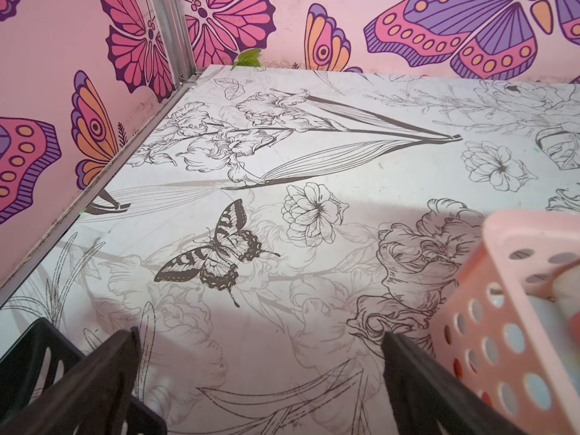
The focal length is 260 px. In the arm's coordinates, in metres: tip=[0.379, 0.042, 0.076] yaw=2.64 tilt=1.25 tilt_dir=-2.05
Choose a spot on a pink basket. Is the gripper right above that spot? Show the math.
Pink basket: at (491, 339)
Where the gripper would land: (268, 386)
Error right in the image ≈ 0.083 m
Error up in the image ≈ 0.001 m
Image right, in the arm's axes = (cos(yaw), sin(yaw)) = (cos(2.64), sin(2.64)) = (-0.877, 0.481)
Image up, in the arm's axes = (-sin(yaw), cos(yaw)) = (-0.481, -0.877)
Move = error right × image right + error up × image up = 0.083 × (-0.877, 0.481) + 0.001 × (-0.481, -0.877) = (-0.073, 0.039) m
New position = tip + move = (0.379, 0.042) + (-0.073, 0.039) = (0.306, 0.081) m
Distance to move = √((-0.073)² + 0.039²) = 0.083 m
Lined up (within 0.02 m)? 0.083 ≥ 0.02, so no
